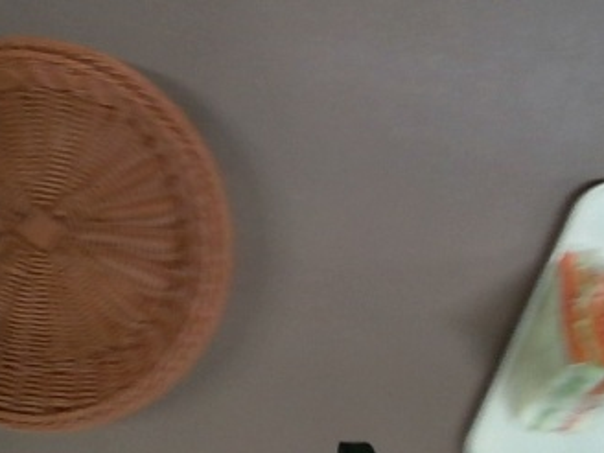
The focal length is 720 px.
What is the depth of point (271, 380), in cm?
57.4
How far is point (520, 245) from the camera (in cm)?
55.2
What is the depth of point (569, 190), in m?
0.545
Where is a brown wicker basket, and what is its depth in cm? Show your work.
Pixel: (32, 223)
Opposite edges: (18, 426), (48, 40)
Span in pixels = sqrt((48 - 18)**2 + (426 - 40)**2) = 387 px
Real span ~ 28.9 cm
Distance = focal length * real span / span in pixels = 720 * 28.9 / 387 = 53.8 cm
